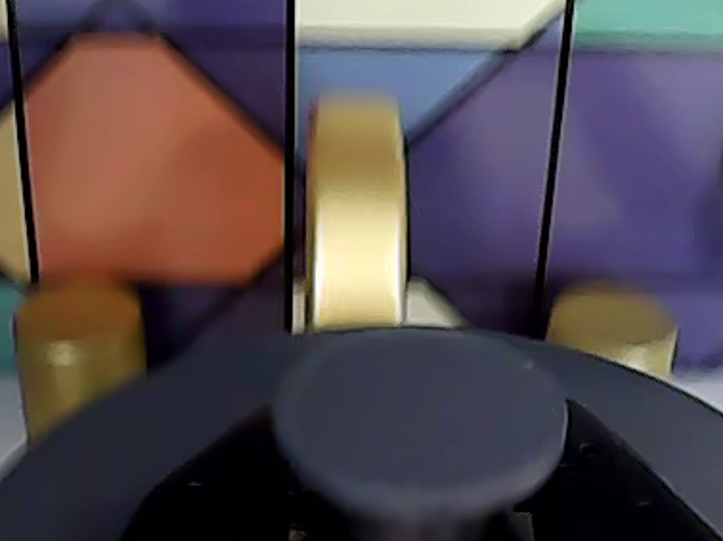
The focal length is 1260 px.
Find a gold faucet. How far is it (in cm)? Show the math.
Location: (360, 215)
Endpoints: (306, 212), (406, 212)
Size in pixels = 406 - 306 = 100 px
Real size ~ 1.5 cm
Distance from the camera = focal length * real size / size in pixels = 1260 * 1.5 / 100 = 18.9 cm
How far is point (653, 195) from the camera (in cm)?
28.1
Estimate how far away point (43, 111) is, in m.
0.264
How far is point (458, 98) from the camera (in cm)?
26.5
